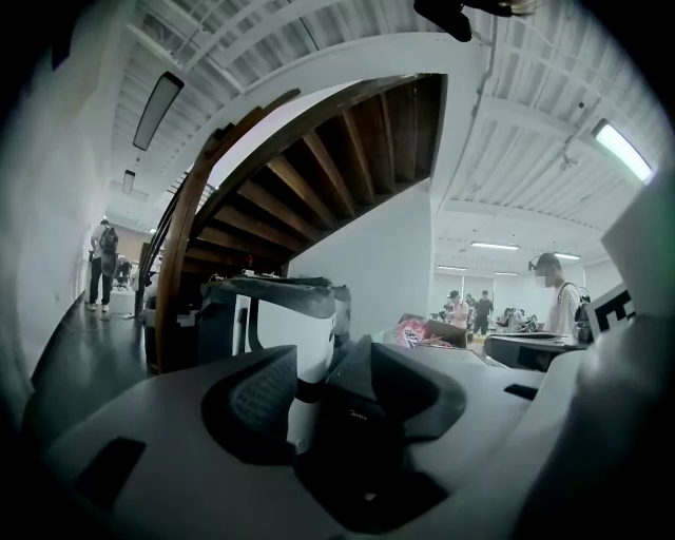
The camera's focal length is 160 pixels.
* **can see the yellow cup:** no
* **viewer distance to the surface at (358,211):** 1.974 meters
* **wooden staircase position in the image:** (315,159)
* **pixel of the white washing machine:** not found
